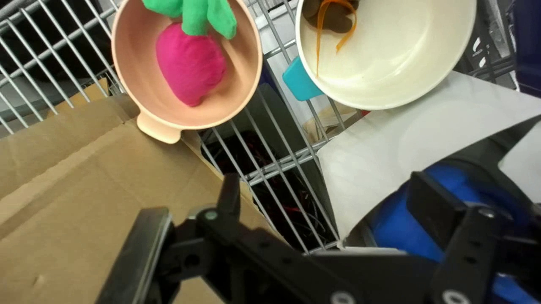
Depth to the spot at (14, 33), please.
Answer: 31.0 cm
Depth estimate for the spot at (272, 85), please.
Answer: 30.4 cm
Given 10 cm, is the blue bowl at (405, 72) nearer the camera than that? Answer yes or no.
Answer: no
